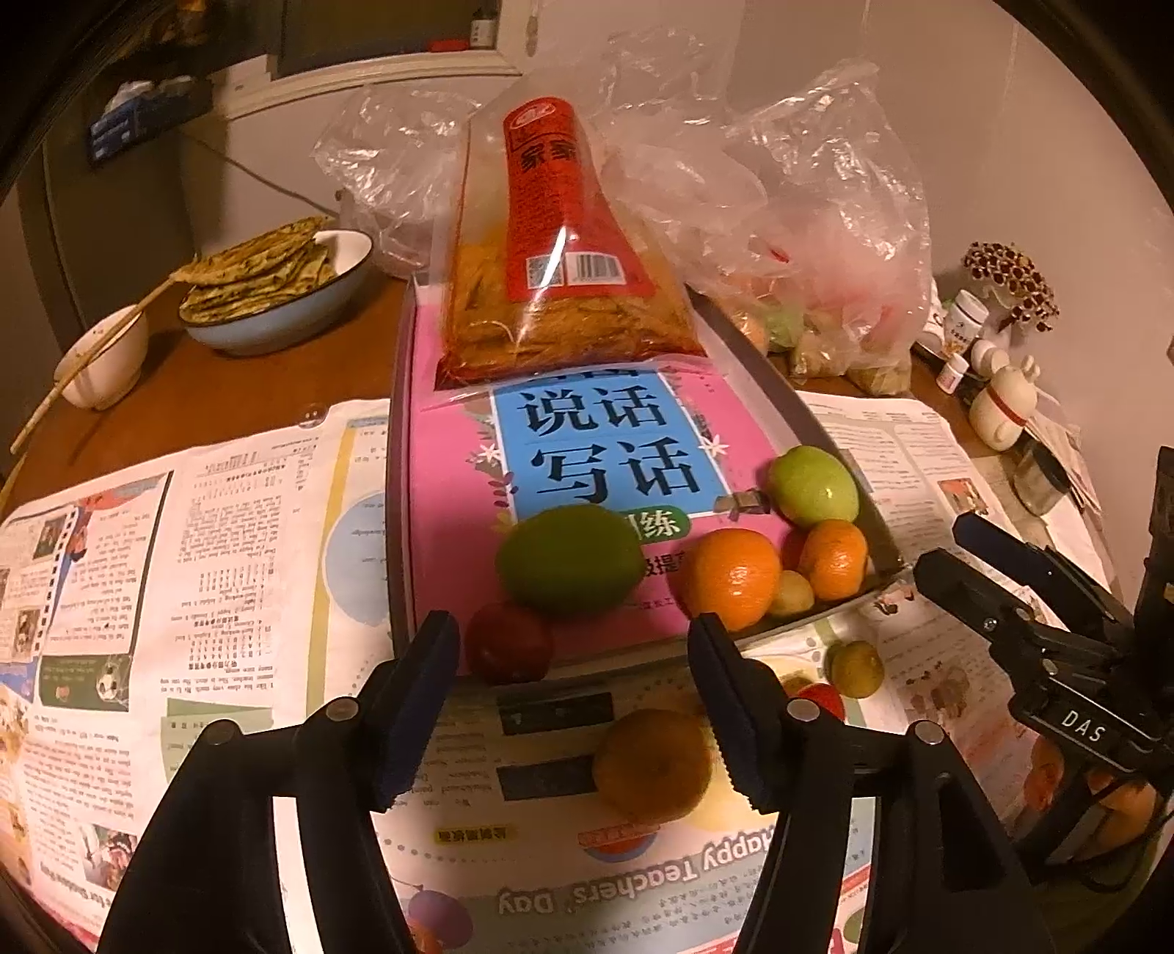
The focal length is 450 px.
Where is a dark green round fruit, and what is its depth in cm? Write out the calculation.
Position in the image: (569, 558)
Edge pixels: (496, 570), (643, 553)
Apparent span = √((643 - 496)² + (570 - 553)²) = 148 px
True span ≈ 5.4 cm
Depth = focal length · true span / apparent span = 450 · 5.4 / 148 = 16.4 cm
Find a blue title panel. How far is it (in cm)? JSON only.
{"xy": [588, 470], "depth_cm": 22.8}
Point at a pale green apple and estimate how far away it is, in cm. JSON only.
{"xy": [813, 486], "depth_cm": 19.9}
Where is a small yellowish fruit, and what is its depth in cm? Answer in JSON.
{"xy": [791, 593], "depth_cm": 17.2}
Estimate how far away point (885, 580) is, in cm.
18.1
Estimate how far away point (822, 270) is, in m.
0.272
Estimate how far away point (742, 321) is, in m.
0.301
